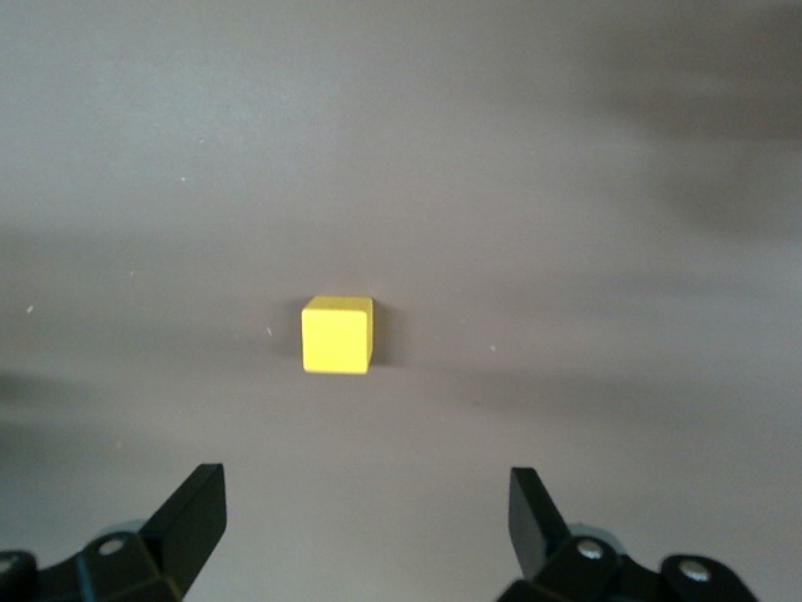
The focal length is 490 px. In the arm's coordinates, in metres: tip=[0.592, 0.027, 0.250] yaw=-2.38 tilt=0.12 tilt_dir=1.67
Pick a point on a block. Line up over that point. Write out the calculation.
Block: pixel (336, 334)
Going straight down, the gripper lands at: (410, 311)
Error right in the image ≈ -0.054 m
Error up in the image ≈ -0.007 m
Image right, in the arm's axes = (cos(yaw), sin(yaw)) = (cos(-2.38), sin(-2.38)) = (-0.724, -0.690)
Image up, in the arm's axes = (-sin(yaw), cos(yaw)) = (0.690, -0.724)
Move = error right × image right + error up × image up = -0.054 × (-0.724, -0.690) + (-0.007) × (0.690, -0.724) = (0.034, 0.042) m
Goal = tip + move = (0.592, 0.027) + (0.034, 0.042) = (0.626, 0.069) m
Distance to move = √(0.034² + 0.042²) = 0.054 m
Lined up before moving (within 0.02 m)? 0.054 ≥ 0.02, so no
